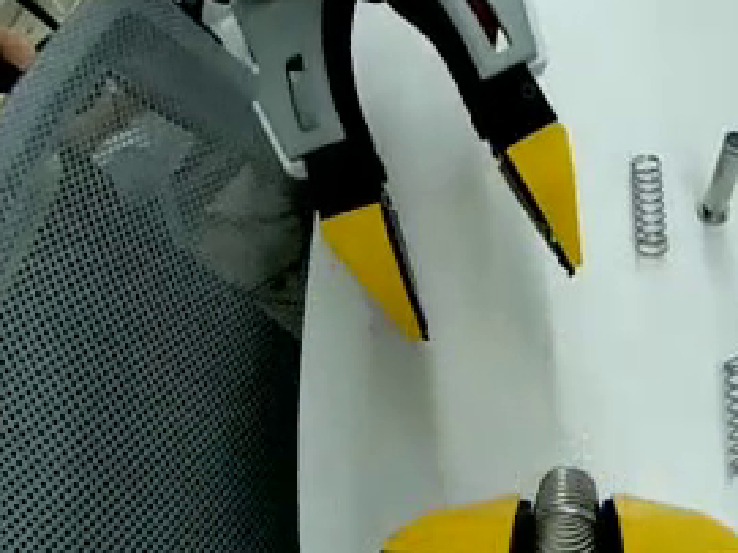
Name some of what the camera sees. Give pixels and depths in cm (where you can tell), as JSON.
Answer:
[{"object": "spring", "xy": [562, 527], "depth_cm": 10.7}, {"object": "pin", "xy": [725, 175], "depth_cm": 20.9}, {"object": "mesh chair", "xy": [126, 347]}]

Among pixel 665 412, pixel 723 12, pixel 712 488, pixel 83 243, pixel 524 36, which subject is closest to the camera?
pixel 524 36

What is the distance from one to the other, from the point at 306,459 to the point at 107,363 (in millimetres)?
102

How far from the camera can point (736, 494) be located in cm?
18.9

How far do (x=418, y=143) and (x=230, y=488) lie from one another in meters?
0.213

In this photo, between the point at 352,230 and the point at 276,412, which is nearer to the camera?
the point at 352,230

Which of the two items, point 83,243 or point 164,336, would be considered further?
point 164,336

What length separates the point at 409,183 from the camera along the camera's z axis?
0.309 metres

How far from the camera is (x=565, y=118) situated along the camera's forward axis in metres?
0.296

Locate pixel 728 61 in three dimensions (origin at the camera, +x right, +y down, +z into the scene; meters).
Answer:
(0.210, -0.132, 0.279)

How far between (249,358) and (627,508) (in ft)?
0.761

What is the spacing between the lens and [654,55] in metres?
0.297

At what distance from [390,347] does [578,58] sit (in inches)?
8.05

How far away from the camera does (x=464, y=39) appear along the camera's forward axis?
0.557 ft

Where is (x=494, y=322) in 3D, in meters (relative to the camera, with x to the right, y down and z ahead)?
(0.057, 0.021, 0.259)

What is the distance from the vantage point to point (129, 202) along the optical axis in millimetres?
259

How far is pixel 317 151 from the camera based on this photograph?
0.594 ft

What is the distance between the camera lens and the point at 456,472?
23.6 centimetres
